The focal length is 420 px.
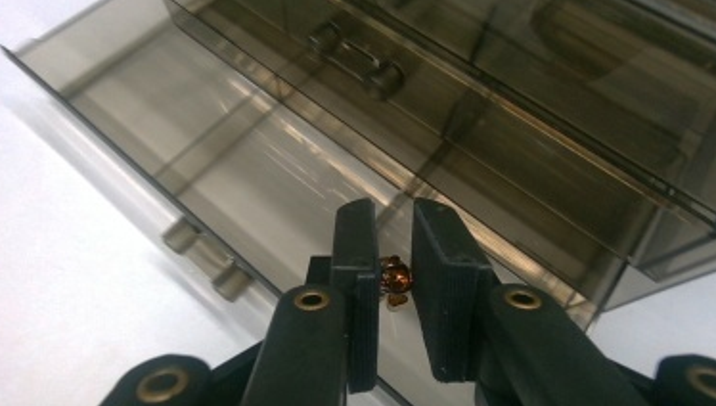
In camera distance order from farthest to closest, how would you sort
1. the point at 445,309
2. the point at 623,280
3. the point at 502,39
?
1. the point at 623,280
2. the point at 502,39
3. the point at 445,309

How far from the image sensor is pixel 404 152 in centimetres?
16.6

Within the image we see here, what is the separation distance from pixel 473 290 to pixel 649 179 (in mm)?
62

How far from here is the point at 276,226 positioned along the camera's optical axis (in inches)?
6.40

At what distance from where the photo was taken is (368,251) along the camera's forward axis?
3.11 inches

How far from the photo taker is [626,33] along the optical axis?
0.277 feet

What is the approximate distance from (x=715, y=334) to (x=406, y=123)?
0.458 feet

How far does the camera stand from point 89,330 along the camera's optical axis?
0.14 metres

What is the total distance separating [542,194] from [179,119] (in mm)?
148

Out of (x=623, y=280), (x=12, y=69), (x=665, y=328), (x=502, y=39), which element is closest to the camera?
(x=502, y=39)

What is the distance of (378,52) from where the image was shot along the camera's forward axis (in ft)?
0.43

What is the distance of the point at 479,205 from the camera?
0.557 ft

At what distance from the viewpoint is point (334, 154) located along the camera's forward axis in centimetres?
17.7

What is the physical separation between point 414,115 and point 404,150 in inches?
0.93

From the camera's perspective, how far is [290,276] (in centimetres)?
15.5

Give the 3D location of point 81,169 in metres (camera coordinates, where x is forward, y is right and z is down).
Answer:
(0.168, -0.114, -0.014)

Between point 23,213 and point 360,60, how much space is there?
14.2 cm

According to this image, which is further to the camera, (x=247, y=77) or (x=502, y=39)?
(x=247, y=77)

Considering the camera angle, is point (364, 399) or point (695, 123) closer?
point (695, 123)

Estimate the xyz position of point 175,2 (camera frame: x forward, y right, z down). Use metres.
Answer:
(0.191, -0.085, -0.093)

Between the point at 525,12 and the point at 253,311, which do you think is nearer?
the point at 525,12

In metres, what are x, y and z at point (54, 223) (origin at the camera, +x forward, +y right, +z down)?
(0.157, -0.117, 0.008)

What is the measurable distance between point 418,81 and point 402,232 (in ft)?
0.20
